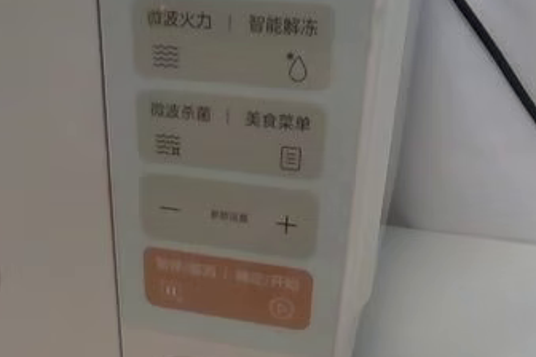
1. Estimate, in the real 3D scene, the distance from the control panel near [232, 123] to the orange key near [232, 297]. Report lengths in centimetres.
Somewhere around 6 centimetres.
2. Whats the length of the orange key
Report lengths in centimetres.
Roughly 6 centimetres.
